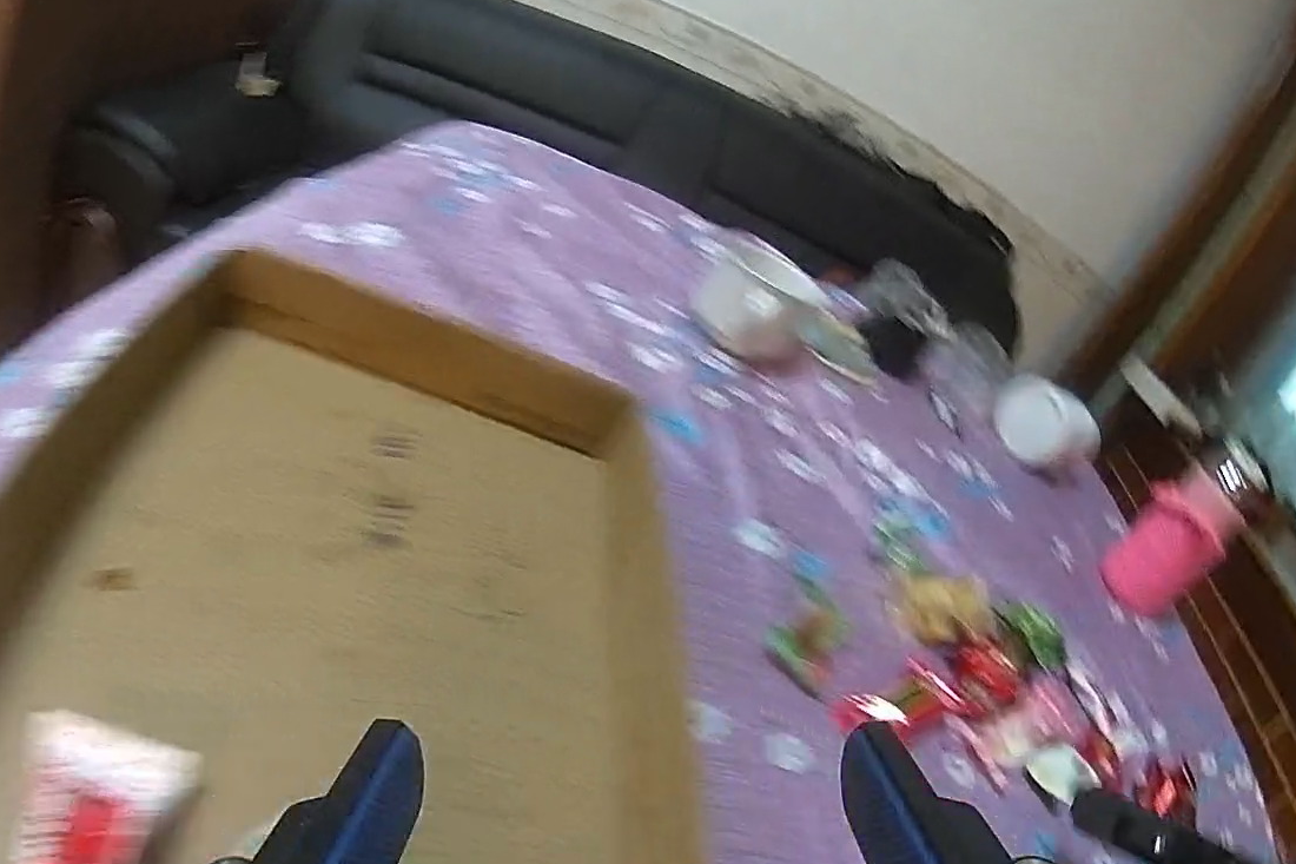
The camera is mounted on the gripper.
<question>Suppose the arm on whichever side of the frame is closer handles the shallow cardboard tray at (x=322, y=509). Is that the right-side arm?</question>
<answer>no</answer>
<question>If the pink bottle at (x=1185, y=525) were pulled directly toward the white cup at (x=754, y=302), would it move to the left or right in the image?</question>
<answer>left</answer>
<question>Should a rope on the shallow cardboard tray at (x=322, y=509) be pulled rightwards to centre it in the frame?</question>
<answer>yes</answer>
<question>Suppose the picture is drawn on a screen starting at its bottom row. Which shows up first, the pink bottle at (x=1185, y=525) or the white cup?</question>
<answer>the pink bottle</answer>
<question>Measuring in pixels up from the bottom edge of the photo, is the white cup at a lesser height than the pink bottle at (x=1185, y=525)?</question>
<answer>no</answer>
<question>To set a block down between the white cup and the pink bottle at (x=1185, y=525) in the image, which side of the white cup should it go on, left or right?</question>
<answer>right</answer>
